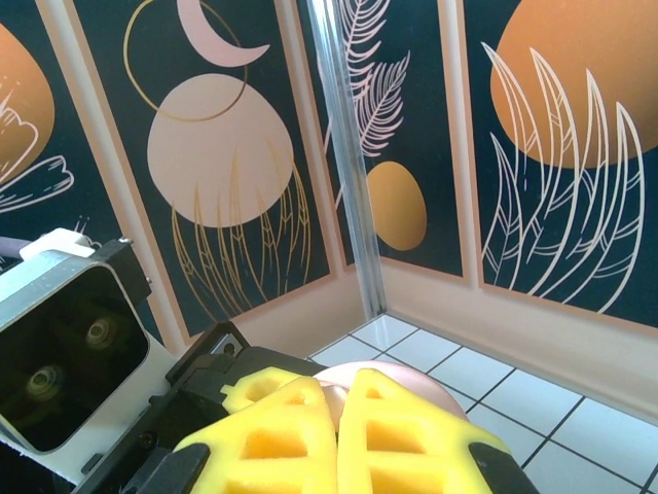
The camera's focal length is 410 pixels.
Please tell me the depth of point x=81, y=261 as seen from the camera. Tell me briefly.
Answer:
Roughly 11.2 cm.
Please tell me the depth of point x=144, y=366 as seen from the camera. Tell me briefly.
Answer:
Roughly 14.6 cm.
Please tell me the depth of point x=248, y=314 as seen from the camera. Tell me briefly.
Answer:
Roughly 76.5 cm.
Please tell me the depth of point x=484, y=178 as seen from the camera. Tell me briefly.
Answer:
Roughly 60.9 cm.
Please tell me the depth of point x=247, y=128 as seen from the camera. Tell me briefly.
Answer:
Roughly 70.7 cm.
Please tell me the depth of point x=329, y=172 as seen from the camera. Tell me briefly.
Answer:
Roughly 81.7 cm.
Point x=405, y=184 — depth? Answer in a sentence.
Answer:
Its depth is about 74.8 cm.
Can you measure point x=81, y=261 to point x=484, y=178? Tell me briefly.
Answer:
roughly 59.3 cm
